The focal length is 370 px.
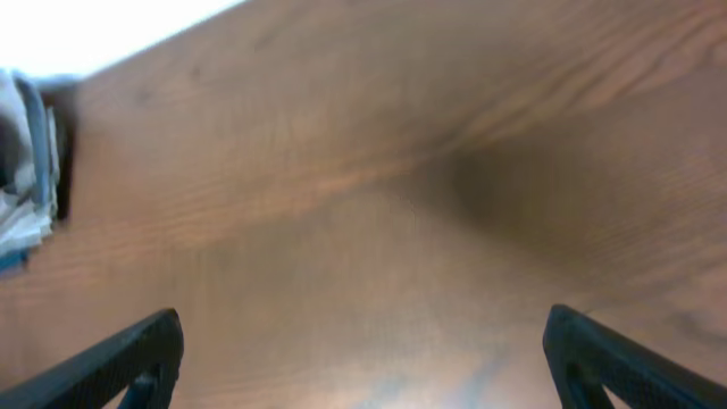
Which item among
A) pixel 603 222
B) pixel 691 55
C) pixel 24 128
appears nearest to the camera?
pixel 603 222

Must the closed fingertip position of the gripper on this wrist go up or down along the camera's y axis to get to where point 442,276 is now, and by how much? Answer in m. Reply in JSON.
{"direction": "down", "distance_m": 0.030}

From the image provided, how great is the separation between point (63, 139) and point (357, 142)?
0.439 metres

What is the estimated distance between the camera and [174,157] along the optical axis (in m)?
0.461

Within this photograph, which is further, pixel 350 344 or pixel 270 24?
pixel 270 24

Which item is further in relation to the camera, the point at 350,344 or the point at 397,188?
the point at 397,188

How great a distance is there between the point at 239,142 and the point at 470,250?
0.291m

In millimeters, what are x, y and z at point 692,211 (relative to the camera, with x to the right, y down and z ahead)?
(260, 7, 286)

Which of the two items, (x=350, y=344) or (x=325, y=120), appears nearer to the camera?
(x=350, y=344)

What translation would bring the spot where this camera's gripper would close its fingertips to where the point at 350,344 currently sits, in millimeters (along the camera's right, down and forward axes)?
(-8, 91, 233)

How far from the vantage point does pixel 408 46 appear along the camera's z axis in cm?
41.5

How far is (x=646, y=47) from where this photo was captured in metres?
0.338

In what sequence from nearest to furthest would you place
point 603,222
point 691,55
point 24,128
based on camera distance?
1. point 603,222
2. point 691,55
3. point 24,128

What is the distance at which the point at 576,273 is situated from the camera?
0.967 ft

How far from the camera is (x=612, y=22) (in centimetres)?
35.5

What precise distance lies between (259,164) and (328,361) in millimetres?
225

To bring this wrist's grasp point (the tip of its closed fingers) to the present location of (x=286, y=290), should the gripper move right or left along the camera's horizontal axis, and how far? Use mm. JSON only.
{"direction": "left", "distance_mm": 72}

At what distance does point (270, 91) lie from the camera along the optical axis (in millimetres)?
451

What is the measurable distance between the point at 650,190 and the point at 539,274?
114mm

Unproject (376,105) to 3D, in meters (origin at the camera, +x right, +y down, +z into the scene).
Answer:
(0.018, -0.107, 0.402)

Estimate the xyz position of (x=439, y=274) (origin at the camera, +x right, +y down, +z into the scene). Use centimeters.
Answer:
(7.0, 6.3, 32.5)

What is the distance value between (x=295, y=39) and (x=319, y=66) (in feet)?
0.202

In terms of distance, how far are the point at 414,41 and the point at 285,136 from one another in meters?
0.181

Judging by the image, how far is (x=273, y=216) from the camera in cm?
39.3

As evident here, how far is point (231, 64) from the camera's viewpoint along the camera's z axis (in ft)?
1.597

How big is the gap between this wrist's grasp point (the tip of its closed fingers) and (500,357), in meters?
0.242

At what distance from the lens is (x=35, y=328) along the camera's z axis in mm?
436
